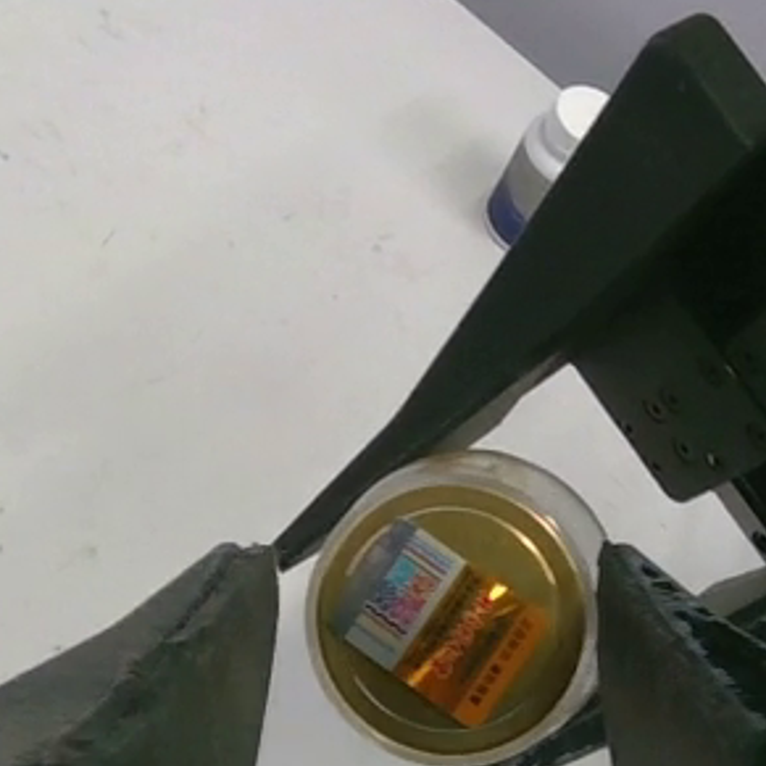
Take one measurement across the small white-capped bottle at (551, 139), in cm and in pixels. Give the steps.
Actual span ~ 8.7 cm
Endpoints: (493, 228), (585, 87)
Apparent span = sqrt((585 - 493)**2 + (228 - 87)**2) = 168 px
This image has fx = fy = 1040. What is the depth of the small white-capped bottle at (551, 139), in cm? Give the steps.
Depth = focal length * actual span / apparent span = 1040 * 8.7 / 168 = 53.9 cm
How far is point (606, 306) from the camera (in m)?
0.17
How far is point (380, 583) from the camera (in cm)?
14.2
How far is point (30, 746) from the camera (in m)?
0.07
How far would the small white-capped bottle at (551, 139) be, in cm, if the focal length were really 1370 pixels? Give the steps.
Depth = focal length * actual span / apparent span = 1370 * 8.7 / 168 = 70.9 cm
